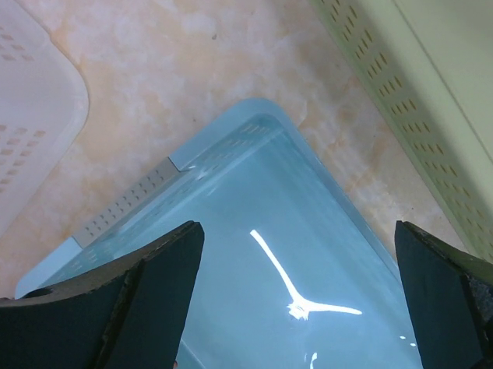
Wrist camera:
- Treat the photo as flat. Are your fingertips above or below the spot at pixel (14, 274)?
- above
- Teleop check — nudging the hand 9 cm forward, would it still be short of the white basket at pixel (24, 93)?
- yes
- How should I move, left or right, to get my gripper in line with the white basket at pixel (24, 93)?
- left
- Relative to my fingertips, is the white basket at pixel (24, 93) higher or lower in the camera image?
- higher
